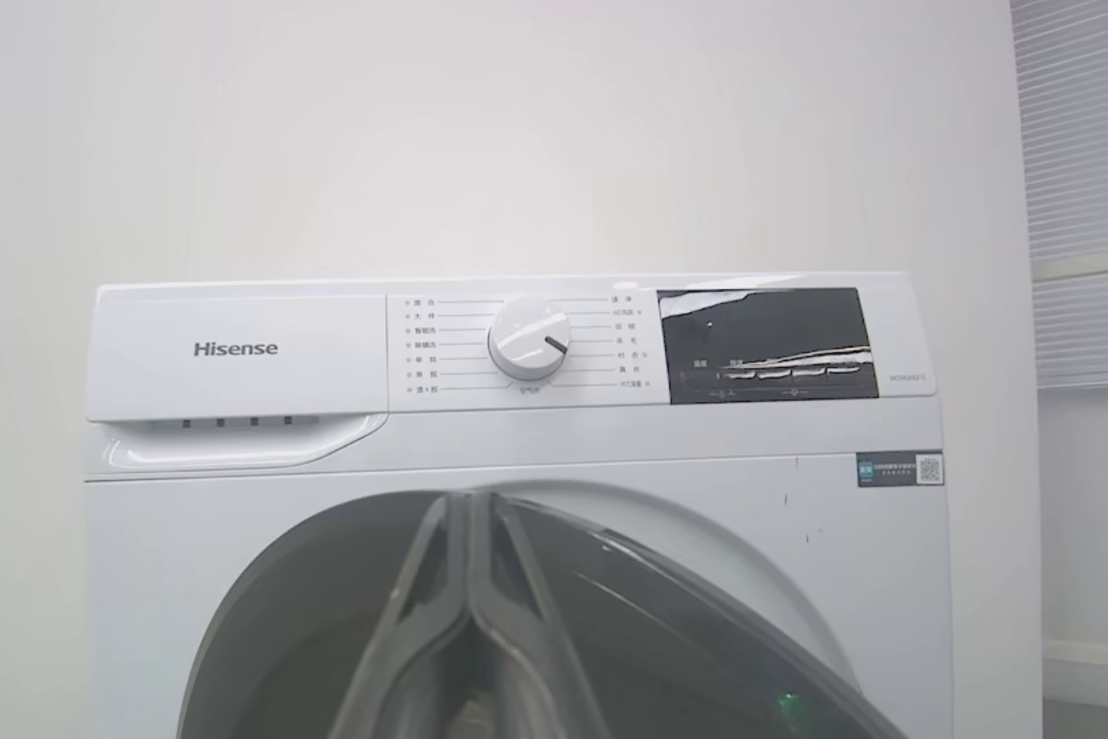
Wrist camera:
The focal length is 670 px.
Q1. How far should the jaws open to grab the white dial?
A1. ~5.4cm

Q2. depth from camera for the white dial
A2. ~44.3cm

